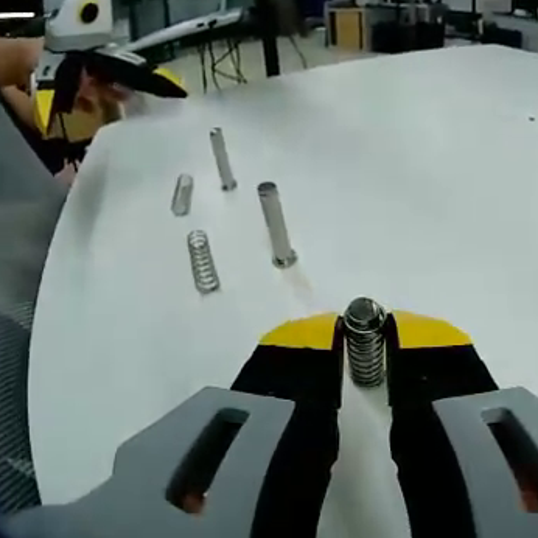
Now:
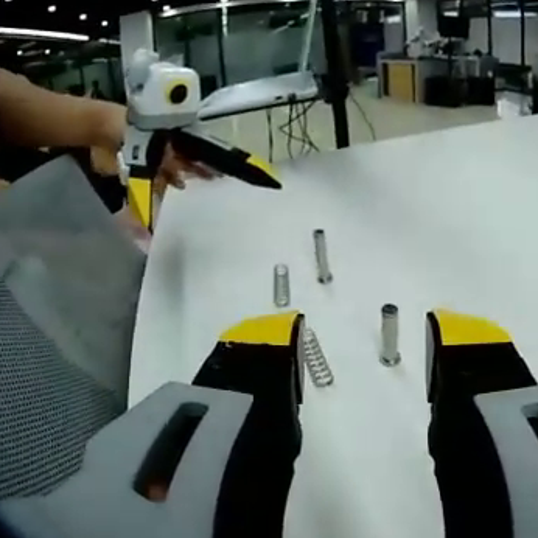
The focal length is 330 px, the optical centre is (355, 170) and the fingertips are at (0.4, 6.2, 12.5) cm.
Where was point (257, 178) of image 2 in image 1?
[166, 90]
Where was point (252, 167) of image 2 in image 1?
[159, 77]
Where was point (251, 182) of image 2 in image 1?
[161, 96]
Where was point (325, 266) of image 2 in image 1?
[228, 172]
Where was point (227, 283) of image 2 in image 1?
[137, 199]
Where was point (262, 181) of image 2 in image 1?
[170, 92]
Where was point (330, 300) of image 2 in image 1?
[231, 206]
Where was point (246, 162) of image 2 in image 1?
[153, 73]
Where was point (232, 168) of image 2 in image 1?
[143, 84]
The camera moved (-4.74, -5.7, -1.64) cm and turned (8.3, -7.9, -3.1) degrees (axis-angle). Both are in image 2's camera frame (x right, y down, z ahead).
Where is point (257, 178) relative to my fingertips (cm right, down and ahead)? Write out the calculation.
Same point in image 1: (166, 90)
Lens distortion: too large to triangulate
Estimated depth ≈ 34.7 cm
Right of the camera ≈ -10.6 cm
Down from the camera ≈ 0.8 cm
Offset = (right, down, depth) − fingertips = (-10.6, 0.8, 34.7) − (0.4, 6.2, 12.5) = (-11.0, -5.4, 22.2) cm
Between the fingers? no
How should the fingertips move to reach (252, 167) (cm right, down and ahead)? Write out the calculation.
Same point in image 1: (159, 77)
Lens distortion: too large to triangulate
Estimated depth ≈ 34.3 cm
Right of the camera ≈ -11.0 cm
Down from the camera ≈ -0.4 cm
Offset = (right, down, depth) − fingertips = (-11.0, -0.4, 34.3) − (0.4, 6.2, 12.5) = (-11.4, -6.6, 21.8) cm
Between the fingers? no
